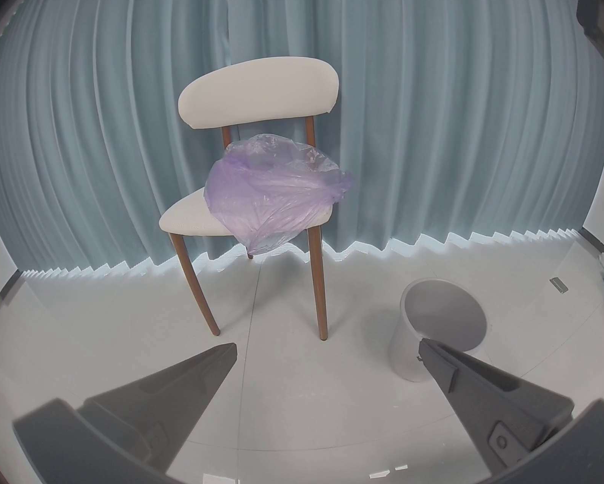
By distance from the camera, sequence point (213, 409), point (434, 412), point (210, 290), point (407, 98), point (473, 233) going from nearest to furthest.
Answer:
point (434, 412), point (213, 409), point (407, 98), point (210, 290), point (473, 233)

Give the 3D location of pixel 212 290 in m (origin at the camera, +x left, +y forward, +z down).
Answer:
(0.388, 0.804, 0.206)

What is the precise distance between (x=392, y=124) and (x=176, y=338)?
1.100 metres

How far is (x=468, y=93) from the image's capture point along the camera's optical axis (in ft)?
1.661

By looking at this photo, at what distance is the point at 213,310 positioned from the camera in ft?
2.357

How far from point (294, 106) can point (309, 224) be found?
38.5 centimetres

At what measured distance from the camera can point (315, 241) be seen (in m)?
0.405

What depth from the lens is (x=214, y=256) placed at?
86.2 cm

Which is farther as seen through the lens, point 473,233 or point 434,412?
point 473,233

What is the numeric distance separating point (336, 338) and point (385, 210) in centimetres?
54.4

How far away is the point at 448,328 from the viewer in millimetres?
441

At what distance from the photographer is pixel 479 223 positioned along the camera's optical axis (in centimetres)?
85.9

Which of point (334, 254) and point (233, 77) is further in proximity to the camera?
point (334, 254)

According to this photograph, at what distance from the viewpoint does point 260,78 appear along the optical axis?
0.446 metres

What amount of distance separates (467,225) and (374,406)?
1.015 meters

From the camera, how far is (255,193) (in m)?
0.372

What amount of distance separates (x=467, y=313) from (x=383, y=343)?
0.280m

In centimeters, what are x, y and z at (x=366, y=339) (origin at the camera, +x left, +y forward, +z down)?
(-20.6, 57.3, 31.8)

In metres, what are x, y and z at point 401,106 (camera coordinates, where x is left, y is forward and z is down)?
(-0.329, 0.538, -0.469)

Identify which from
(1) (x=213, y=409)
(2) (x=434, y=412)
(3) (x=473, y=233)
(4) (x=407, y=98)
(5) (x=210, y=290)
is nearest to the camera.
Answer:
(2) (x=434, y=412)

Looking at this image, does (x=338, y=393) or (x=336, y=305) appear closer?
(x=338, y=393)

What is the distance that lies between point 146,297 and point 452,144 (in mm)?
1549

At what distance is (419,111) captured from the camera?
588 mm
